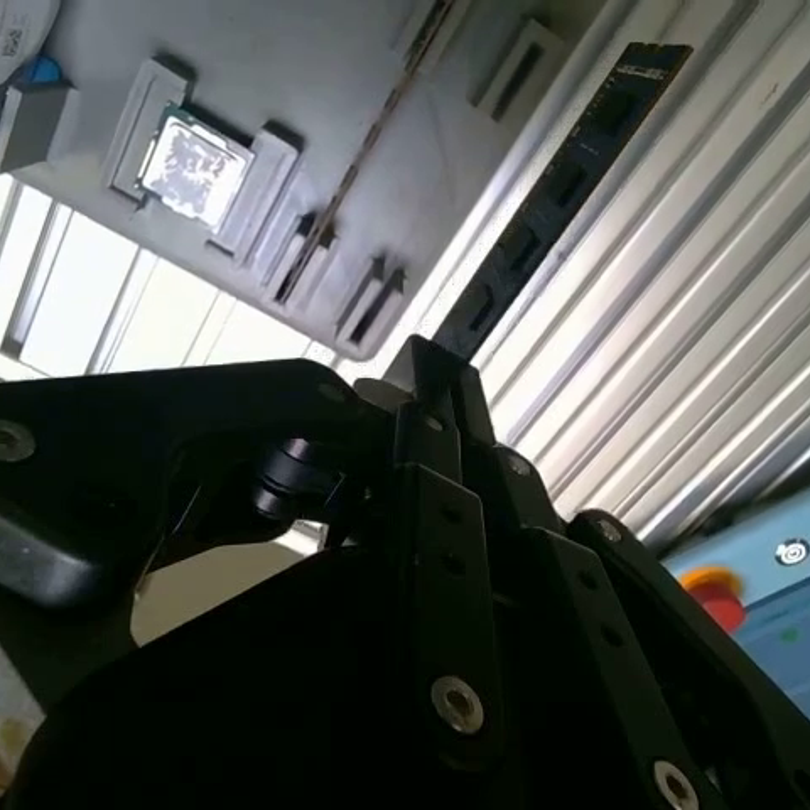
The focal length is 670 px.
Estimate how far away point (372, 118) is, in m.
0.263
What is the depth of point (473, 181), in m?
0.276
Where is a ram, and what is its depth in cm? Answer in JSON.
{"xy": [562, 188], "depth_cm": 14.1}
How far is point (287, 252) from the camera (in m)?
0.269
